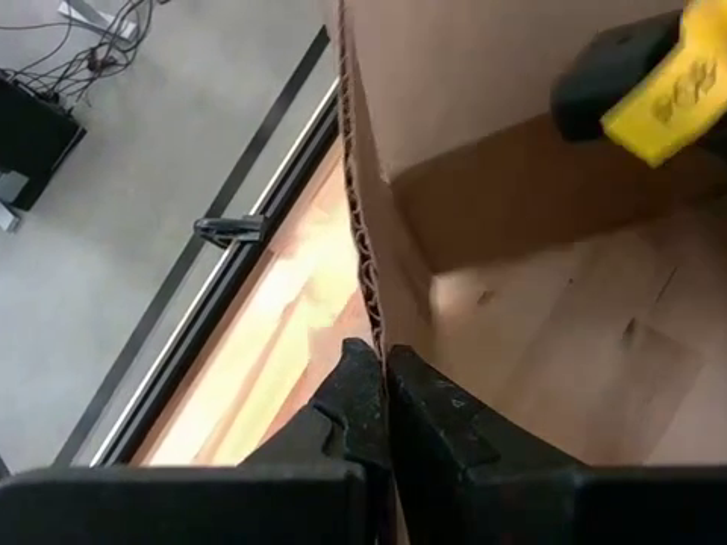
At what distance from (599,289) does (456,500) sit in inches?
12.59

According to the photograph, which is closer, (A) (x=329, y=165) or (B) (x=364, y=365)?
(B) (x=364, y=365)

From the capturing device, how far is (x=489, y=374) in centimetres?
35.4

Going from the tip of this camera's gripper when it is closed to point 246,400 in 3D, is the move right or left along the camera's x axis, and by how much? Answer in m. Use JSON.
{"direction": "left", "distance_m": 0.108}

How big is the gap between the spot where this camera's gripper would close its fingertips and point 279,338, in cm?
33.5

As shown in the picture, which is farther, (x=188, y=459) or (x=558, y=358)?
(x=188, y=459)

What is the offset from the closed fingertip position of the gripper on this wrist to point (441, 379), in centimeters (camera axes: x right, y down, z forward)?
(1.0, -0.2, -2.4)

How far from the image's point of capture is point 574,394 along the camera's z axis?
33.1 centimetres

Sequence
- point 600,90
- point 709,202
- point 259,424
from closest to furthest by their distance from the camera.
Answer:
point 600,90 < point 709,202 < point 259,424

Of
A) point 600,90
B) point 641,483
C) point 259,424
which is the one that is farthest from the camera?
point 259,424

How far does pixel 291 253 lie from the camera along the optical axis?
453 mm

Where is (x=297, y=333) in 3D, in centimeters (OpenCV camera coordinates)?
(-5.8, 5.4, 42.7)

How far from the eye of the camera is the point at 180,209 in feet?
5.72

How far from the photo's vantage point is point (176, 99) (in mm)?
1930

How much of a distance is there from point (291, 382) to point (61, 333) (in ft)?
5.78

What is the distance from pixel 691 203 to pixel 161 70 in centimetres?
215.6

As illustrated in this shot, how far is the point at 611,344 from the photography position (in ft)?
1.09

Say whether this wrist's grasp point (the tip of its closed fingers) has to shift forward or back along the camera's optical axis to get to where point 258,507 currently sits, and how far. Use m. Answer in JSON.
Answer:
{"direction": "back", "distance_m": 0.075}

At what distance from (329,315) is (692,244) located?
26.6cm

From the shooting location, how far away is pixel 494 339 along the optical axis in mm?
360

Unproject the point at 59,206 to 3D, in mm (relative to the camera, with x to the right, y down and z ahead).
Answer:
(-1308, -284, 2028)

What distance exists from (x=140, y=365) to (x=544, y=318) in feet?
5.08

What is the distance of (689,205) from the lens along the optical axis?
33.5cm

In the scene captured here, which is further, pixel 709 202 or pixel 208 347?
pixel 208 347

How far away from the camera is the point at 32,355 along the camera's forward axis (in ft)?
5.98

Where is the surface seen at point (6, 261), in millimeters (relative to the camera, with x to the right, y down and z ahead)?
(-1579, -51, 2066)

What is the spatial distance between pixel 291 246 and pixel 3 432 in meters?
1.94
